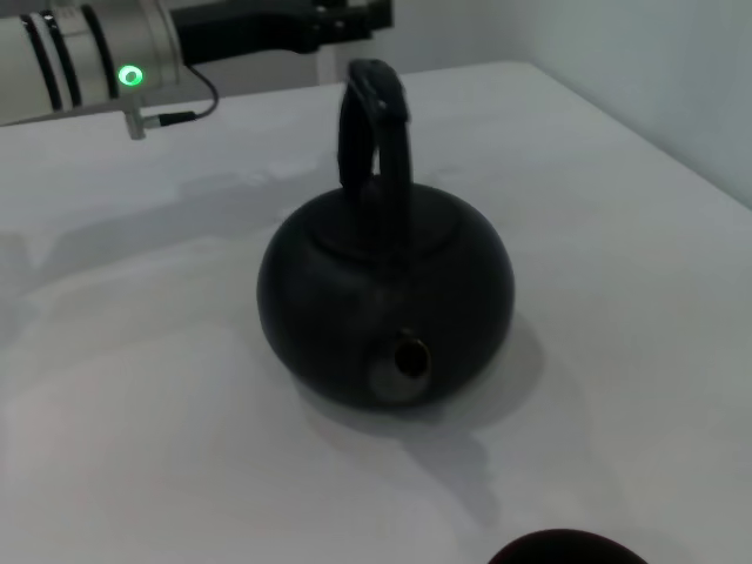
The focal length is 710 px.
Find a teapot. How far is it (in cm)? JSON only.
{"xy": [383, 301], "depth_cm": 30.9}
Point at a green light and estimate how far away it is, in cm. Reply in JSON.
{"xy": [123, 78], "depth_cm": 39.5}
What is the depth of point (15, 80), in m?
0.367
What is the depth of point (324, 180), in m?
0.562
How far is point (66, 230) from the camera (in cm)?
51.2
